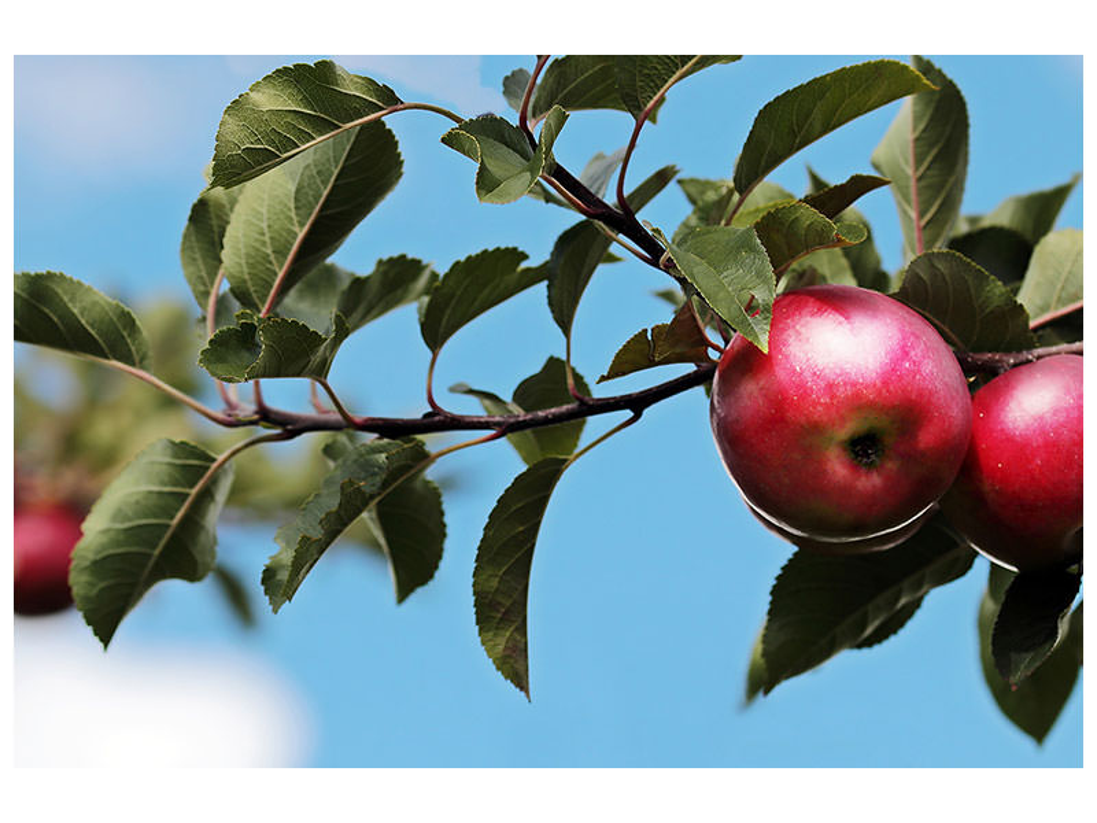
<question>Not the length, the width: how wide is the red apple near (842, 414)?
1: 1 inch
2: 3 inches</question>
<answer>2</answer>
<question>How far back from the lens is the brown branch near (483, 421)?
1: 21 inches
2: 12 inches</question>
<answer>1</answer>
<question>What distance is the red apple near (842, 414) from the camera at?
1: 27 inches
2: 19 inches</question>
<answer>2</answer>
